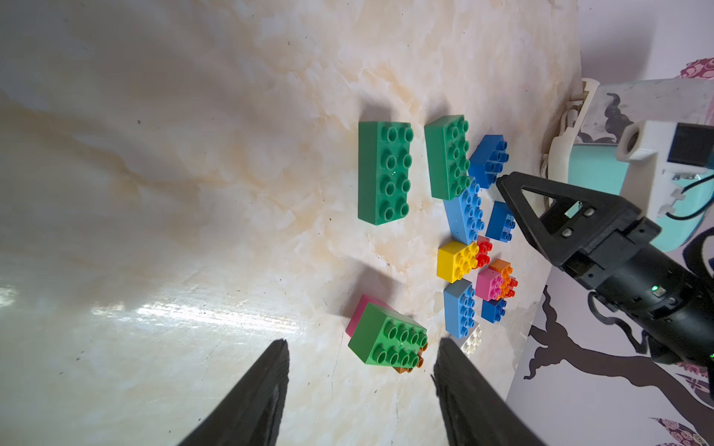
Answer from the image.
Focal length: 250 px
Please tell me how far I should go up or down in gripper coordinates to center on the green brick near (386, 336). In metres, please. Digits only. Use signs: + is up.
-0.053
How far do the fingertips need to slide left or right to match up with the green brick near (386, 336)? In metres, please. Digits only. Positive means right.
+0.018
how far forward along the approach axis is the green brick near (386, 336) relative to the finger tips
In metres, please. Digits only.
0.050
